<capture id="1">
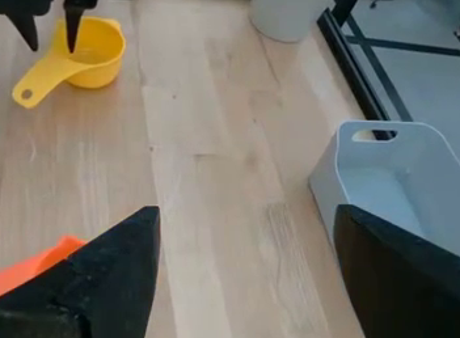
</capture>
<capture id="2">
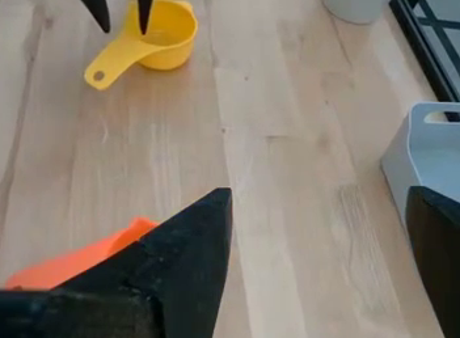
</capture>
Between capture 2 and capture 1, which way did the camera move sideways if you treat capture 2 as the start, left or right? right
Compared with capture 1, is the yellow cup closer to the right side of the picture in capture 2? yes
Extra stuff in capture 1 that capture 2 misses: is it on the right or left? right
